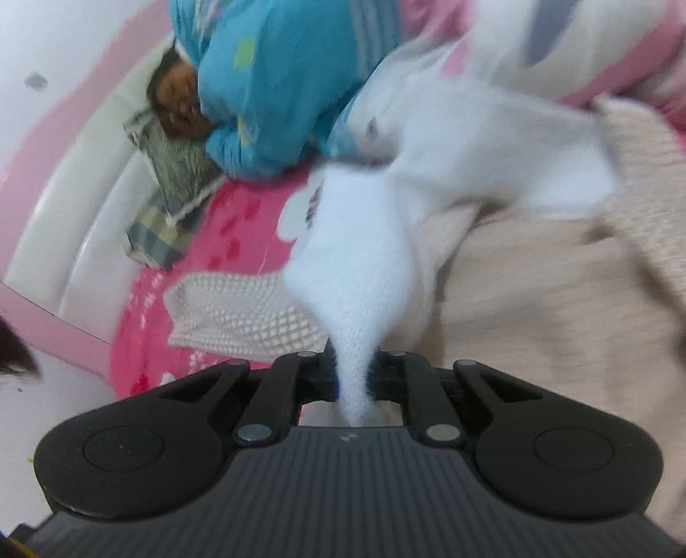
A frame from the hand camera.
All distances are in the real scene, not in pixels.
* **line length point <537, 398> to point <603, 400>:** 135 millimetres
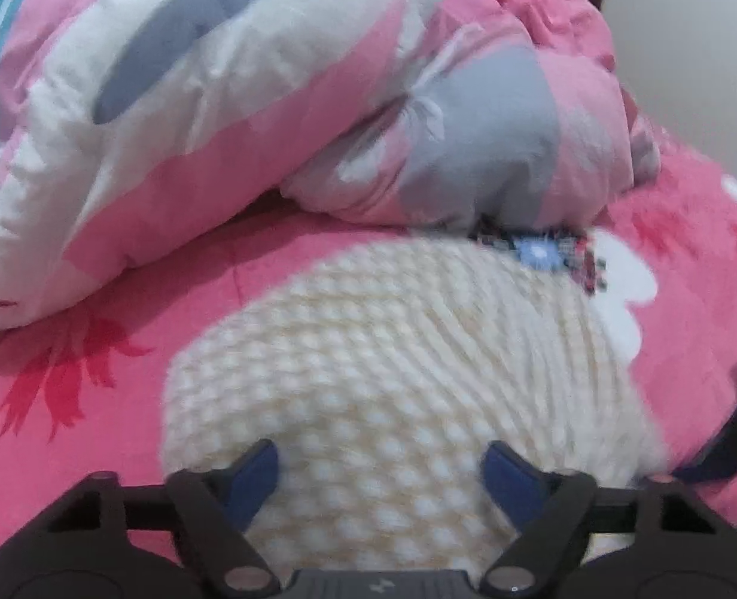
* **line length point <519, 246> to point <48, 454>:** 368 millimetres
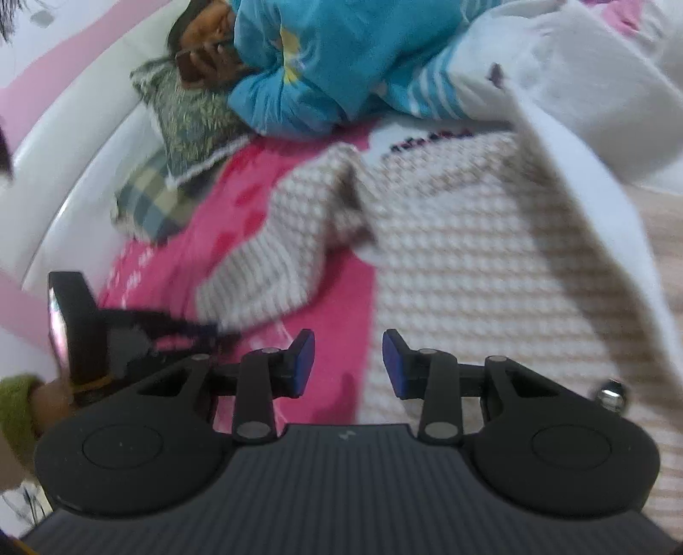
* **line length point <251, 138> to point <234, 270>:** 333 millimetres
